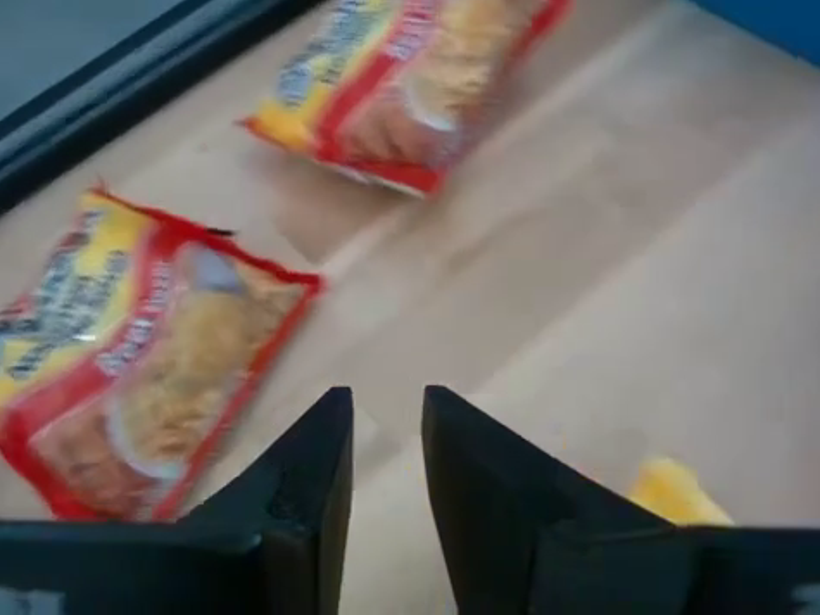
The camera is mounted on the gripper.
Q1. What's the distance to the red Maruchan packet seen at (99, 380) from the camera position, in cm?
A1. Somewhere near 21.5cm.

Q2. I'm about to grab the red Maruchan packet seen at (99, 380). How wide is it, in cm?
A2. About 10.2cm across.

